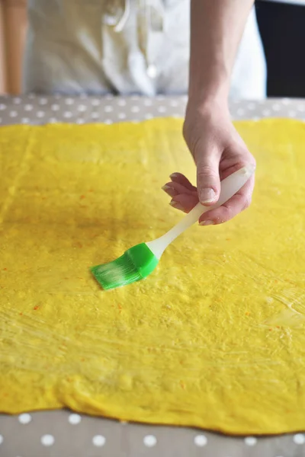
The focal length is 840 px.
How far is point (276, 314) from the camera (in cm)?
63.4
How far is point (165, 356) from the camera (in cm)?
60.2
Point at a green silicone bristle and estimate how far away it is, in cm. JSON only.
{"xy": [126, 267], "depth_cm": 66.7}
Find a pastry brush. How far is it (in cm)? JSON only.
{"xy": [156, 247], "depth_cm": 67.0}
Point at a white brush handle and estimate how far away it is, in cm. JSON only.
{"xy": [200, 209], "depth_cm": 67.3}
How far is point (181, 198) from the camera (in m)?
0.703
